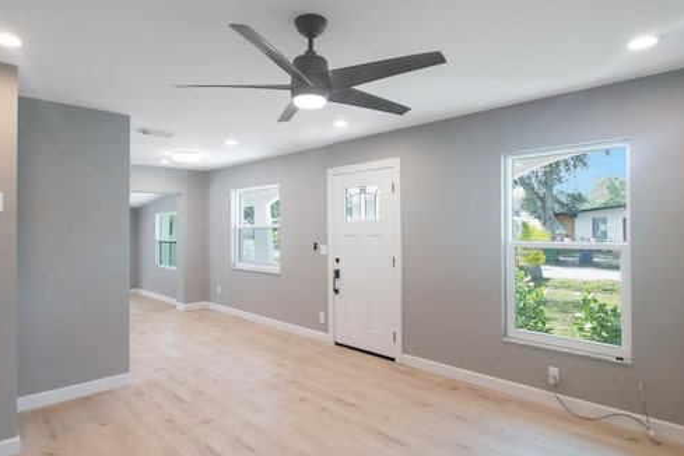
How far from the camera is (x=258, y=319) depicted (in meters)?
6.13

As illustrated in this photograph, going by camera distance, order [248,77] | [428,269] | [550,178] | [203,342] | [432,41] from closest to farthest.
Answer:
[432,41], [248,77], [550,178], [428,269], [203,342]

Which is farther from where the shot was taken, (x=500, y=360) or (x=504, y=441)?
(x=500, y=360)

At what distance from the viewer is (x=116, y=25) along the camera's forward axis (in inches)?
83.2

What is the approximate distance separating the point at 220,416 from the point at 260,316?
302 cm

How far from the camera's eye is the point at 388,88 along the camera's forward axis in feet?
10.3

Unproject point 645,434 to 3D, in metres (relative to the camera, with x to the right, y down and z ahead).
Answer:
(2.07, 1.41, 2.93)

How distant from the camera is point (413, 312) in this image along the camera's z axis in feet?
14.2

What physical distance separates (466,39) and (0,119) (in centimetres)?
287

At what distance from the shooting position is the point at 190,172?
7.01m

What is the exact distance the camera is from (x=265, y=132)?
4.44 m

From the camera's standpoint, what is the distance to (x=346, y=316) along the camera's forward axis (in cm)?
495

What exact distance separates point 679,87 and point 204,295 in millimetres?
6638

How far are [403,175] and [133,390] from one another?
10.9 ft

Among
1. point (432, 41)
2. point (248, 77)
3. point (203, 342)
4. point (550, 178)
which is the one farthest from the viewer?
point (203, 342)

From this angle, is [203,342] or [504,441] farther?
[203,342]

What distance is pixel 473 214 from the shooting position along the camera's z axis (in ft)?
12.7

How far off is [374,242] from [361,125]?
1.30 metres

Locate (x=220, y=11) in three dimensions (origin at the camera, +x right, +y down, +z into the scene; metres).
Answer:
(-0.60, -1.06, 2.01)

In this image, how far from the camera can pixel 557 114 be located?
3.38 m

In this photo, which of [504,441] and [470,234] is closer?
[504,441]

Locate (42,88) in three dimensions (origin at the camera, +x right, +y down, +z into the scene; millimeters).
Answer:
(-2246, -1043, 2987)

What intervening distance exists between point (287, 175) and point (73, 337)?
3250 millimetres
